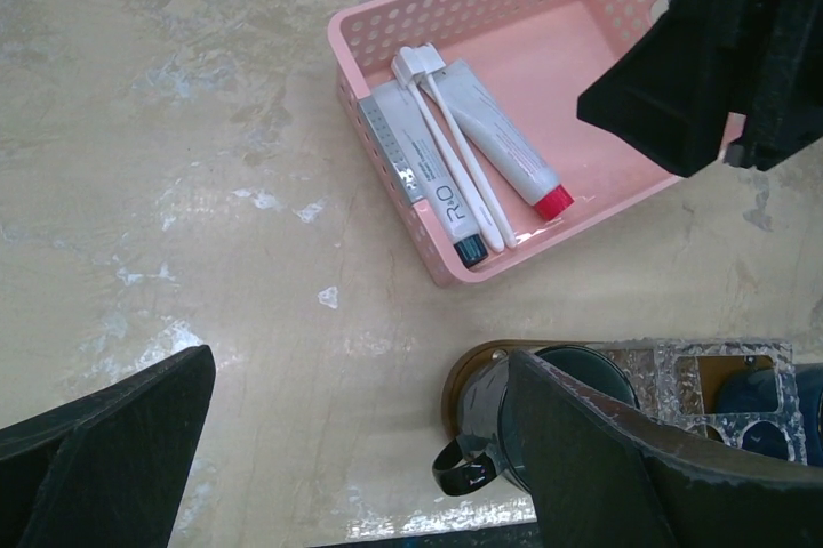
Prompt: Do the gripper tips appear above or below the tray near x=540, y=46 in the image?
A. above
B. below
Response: B.

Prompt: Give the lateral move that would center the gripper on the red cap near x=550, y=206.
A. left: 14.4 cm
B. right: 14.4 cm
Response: B.

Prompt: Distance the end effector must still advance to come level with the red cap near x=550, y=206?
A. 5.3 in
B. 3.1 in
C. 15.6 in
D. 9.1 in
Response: D.

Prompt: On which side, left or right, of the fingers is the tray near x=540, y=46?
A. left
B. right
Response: B.

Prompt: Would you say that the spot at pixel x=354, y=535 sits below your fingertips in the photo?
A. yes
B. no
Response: A.

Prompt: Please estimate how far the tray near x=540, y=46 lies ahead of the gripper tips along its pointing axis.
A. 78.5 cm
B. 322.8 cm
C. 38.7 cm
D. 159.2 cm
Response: C.

